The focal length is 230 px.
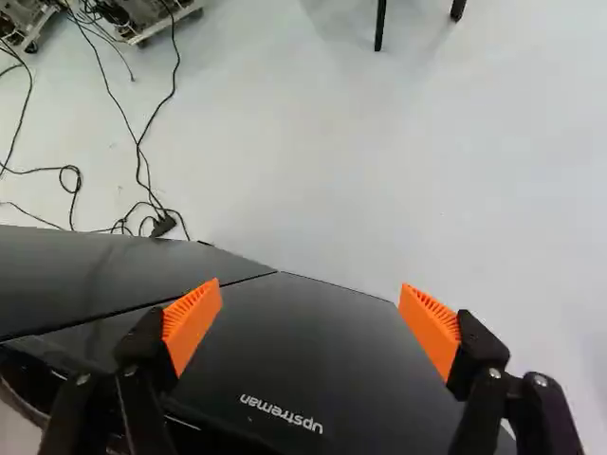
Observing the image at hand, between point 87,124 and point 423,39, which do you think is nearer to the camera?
point 423,39

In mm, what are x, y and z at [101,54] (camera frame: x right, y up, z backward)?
(-1160, 1005, -1196)

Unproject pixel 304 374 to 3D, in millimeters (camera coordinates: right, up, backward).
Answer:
(-7, -135, -222)

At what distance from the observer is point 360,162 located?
923mm

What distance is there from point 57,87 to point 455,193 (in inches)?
84.92

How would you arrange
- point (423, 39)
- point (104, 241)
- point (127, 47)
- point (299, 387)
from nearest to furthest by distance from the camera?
point (299, 387), point (104, 241), point (423, 39), point (127, 47)

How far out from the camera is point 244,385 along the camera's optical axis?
18.5cm

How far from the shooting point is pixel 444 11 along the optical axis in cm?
91.9

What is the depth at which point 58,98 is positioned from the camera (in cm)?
122.7

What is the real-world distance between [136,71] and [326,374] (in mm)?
1640

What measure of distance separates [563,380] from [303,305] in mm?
981

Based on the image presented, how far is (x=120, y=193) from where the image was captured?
1.099 metres

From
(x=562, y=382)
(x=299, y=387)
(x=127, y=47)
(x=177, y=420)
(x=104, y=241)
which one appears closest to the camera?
(x=177, y=420)

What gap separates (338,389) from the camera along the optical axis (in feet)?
0.701

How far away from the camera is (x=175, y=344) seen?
12.0 centimetres

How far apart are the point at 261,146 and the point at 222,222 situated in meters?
0.377

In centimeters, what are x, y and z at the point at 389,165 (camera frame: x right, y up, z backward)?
(30.8, 28.6, -90.3)

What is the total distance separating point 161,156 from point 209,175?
277 millimetres

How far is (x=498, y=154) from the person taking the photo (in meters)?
0.835

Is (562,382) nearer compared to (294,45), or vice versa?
(562,382)

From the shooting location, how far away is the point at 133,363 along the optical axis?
0.101 meters

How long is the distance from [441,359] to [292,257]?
32.52 inches

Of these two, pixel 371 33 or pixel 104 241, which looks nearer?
pixel 104 241
